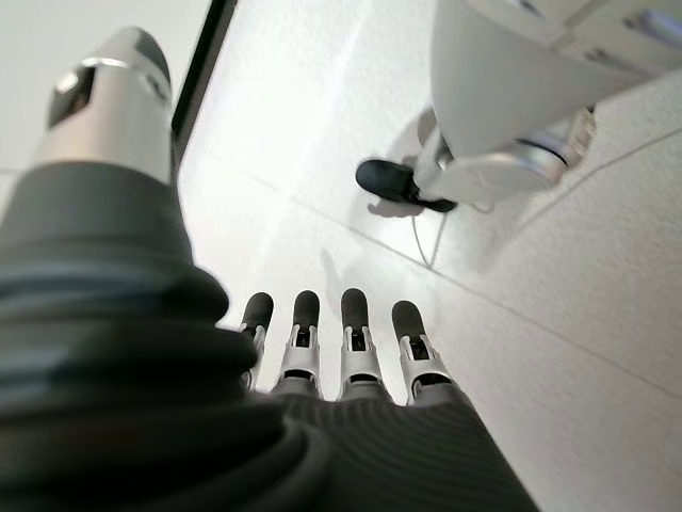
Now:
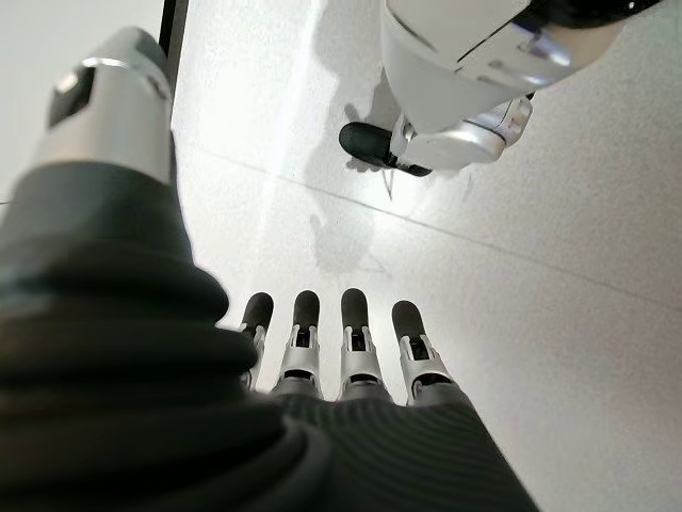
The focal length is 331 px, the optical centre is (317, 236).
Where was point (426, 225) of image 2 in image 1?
[439, 274]
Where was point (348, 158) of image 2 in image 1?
[364, 191]
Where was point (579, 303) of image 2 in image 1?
[606, 394]
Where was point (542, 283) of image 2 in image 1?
[566, 363]
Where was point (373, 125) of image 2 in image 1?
[392, 162]
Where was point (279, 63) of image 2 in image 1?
[310, 86]
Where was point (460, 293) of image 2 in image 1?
[469, 358]
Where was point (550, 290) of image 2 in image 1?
[573, 373]
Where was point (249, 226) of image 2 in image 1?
[251, 244]
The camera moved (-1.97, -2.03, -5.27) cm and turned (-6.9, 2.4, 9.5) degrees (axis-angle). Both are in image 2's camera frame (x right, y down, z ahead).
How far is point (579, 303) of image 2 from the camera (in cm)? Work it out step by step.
Match in image 1: (606, 394)
Lens distortion: too large to triangulate
Depth ≈ 72.6 cm
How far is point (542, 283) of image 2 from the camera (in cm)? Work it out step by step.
Match in image 1: (566, 363)
Lens distortion: too large to triangulate
Depth ≈ 72.4 cm
